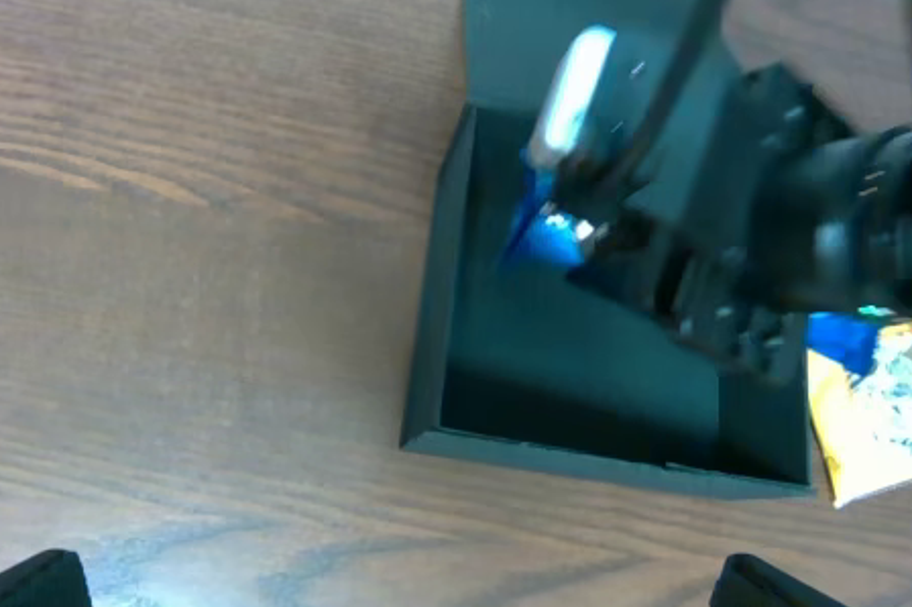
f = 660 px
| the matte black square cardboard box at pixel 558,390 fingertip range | 12.7 in |
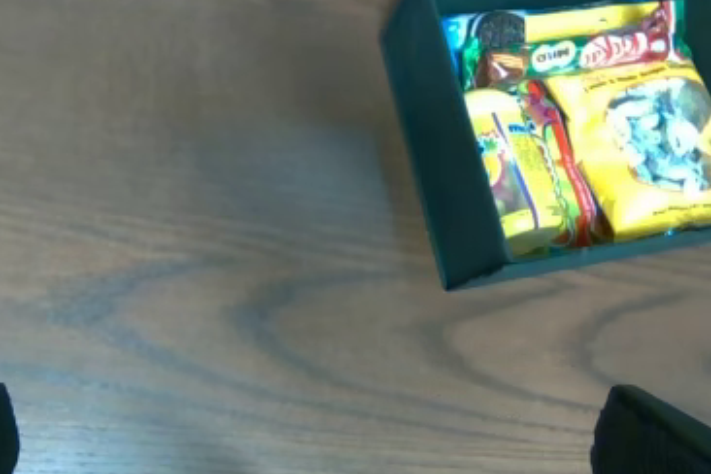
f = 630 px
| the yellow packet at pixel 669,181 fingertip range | 13.8 in |
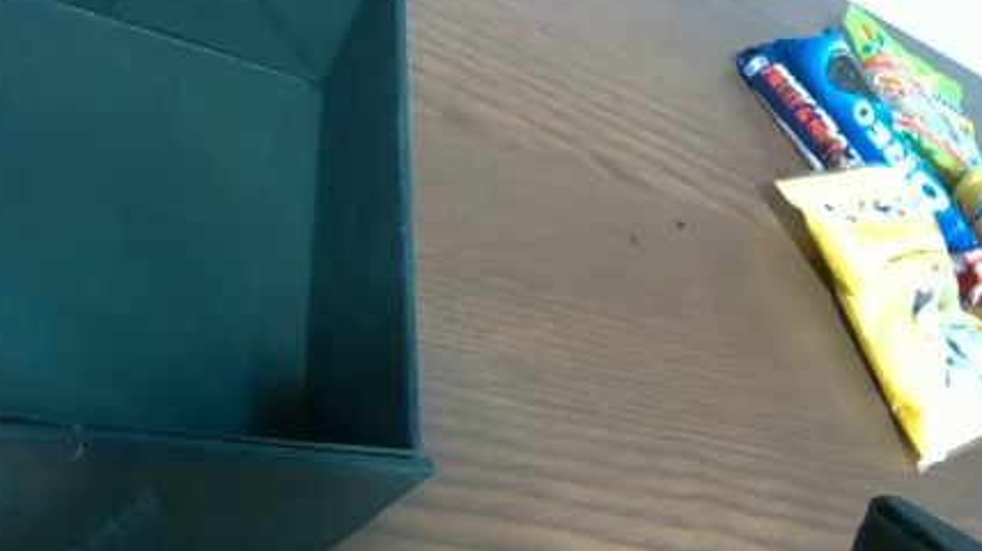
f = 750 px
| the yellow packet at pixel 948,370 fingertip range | 13.8 in |
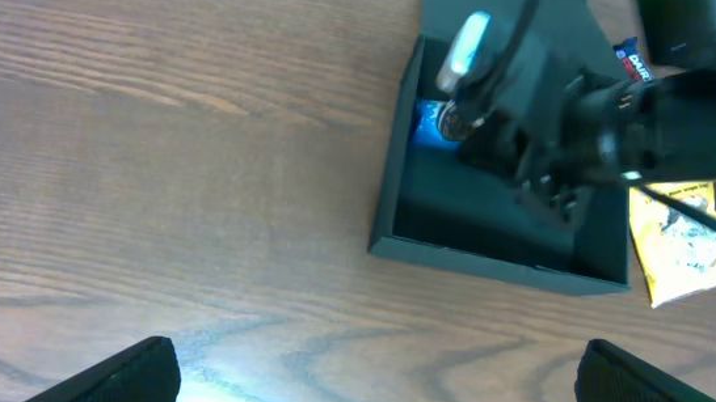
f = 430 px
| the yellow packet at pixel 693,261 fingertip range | 16.8 in |
